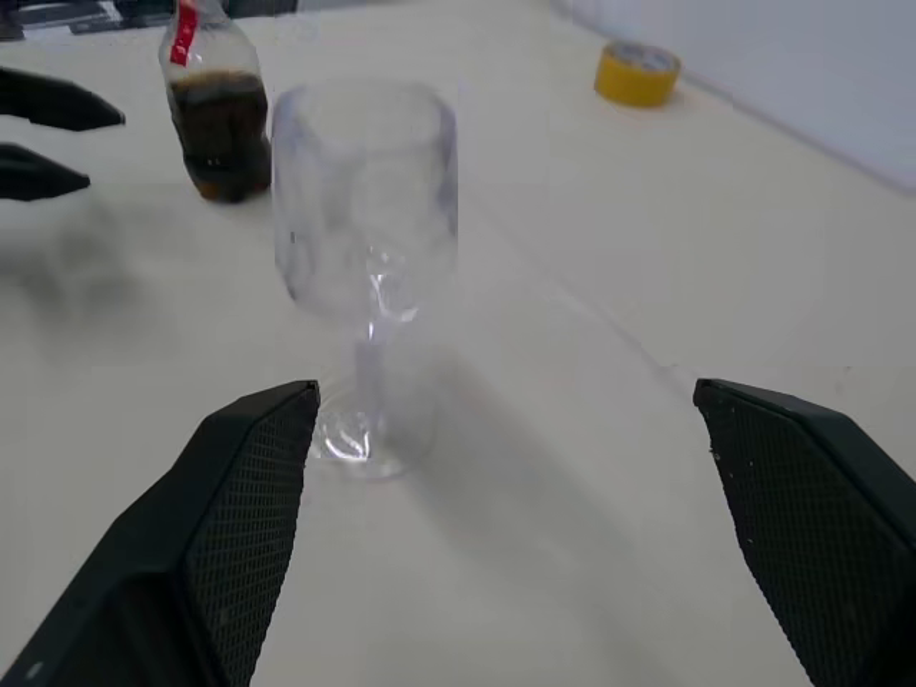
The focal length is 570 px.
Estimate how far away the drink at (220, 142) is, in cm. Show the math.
Real span ≈ 8.7 cm
Edges: (216, 72), (224, 201)
Span in the image = √((224 − 216)² + (201 − 72)²) = 129 px
Depth = focal length × real span / span in the image = 570 × 8.7 / 129 = 38.4 cm
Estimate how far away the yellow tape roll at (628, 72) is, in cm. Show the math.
Real span ≈ 8.5 cm
Edges: (598, 65), (673, 84)
Span in the image = √((673 − 598)² + (84 − 65)²) = 77 px
Depth = focal length × real span / span in the image = 570 × 8.5 / 77 = 62.9 cm
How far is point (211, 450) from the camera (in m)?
0.070
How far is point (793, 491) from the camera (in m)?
0.074
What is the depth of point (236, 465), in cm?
6.7
